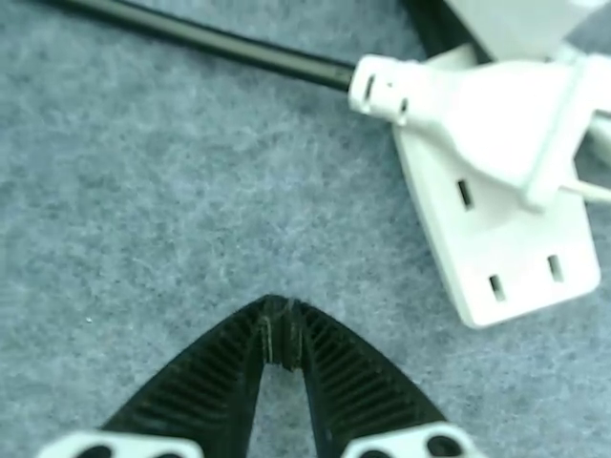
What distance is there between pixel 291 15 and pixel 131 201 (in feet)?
0.195

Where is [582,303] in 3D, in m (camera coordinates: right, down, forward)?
(0.073, 0.020, 0.118)

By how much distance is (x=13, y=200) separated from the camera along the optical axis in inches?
4.35

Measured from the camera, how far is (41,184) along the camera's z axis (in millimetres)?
109

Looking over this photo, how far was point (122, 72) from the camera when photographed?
3.89 inches

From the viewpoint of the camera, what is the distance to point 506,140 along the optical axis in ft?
0.237

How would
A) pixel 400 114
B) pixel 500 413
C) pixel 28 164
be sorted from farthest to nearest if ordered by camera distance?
pixel 500 413, pixel 28 164, pixel 400 114

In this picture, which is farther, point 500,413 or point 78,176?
point 500,413

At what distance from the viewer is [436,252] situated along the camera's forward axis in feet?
0.318

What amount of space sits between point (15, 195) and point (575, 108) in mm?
125

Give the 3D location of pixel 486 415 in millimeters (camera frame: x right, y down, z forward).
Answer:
(52, 57, 133)

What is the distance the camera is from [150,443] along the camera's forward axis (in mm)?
72

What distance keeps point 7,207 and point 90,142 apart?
0.030 m

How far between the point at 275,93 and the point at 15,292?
0.091 m

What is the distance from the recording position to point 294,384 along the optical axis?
130mm

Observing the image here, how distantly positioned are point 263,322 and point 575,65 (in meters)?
0.083

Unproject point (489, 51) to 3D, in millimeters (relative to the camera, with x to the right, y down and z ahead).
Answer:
(31, -32, 77)

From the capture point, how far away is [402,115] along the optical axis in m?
0.082

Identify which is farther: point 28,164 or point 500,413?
point 500,413

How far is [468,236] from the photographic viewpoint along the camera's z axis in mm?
91

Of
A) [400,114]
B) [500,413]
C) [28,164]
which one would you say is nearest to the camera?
[400,114]

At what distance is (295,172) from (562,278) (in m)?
0.064
